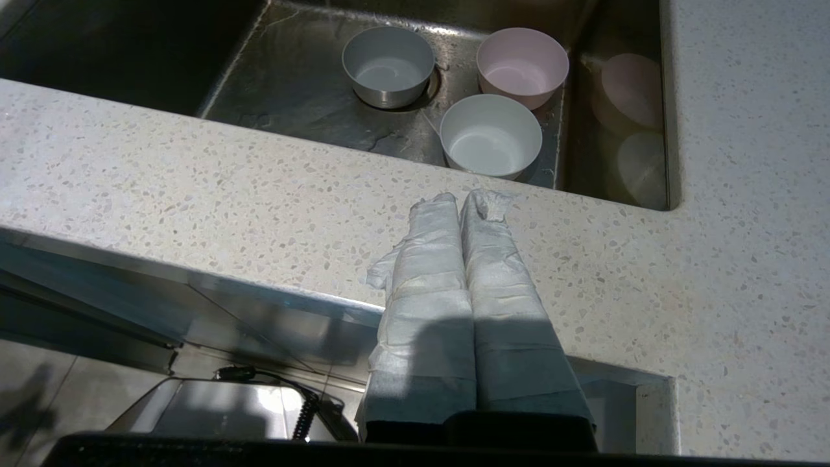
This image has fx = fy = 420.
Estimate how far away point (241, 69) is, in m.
0.622
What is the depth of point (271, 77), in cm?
61.5
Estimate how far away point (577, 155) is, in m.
0.487
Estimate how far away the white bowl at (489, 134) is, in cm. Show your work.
True size ~ 12.6 cm
Opposite edges: (440, 125), (540, 144)
Apparent size = sqrt((540 - 440)**2 + (144 - 125)**2) = 102 px
Depth = focal length * true size / apparent size = 420 * 12.6 / 102 = 51.9 cm
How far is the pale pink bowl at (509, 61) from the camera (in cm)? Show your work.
True size ~ 13.0 cm
Opposite edges: (478, 50), (564, 80)
Apparent size = sqrt((564 - 478)**2 + (80 - 50)**2) = 91 px
Depth = focal length * true size / apparent size = 420 * 13.0 / 91 = 60.0 cm
